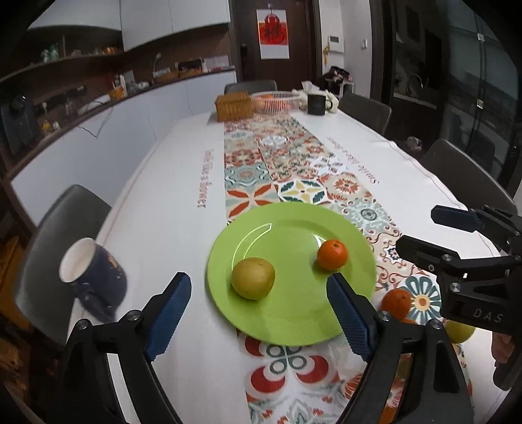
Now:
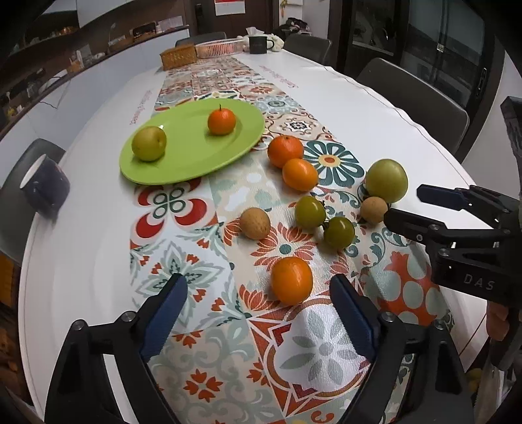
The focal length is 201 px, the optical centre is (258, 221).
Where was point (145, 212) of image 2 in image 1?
[260, 364]
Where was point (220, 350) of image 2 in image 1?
out of view
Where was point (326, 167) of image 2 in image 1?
[420, 312]
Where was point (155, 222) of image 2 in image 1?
[275, 378]
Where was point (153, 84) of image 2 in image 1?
[212, 143]
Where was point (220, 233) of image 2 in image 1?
[341, 389]
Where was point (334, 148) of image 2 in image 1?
[425, 285]
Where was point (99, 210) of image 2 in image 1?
[189, 344]
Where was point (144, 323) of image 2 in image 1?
on the gripper
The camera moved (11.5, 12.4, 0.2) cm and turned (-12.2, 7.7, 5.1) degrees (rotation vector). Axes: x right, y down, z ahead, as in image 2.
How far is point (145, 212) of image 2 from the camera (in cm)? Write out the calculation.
Same point in image 1: (260, 364)
Lens distortion: too large to triangulate
Depth ≈ 20.0 cm
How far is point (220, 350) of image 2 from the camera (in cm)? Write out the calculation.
Same point in image 1: out of view, so can't triangulate
Depth ≈ 12.7 cm
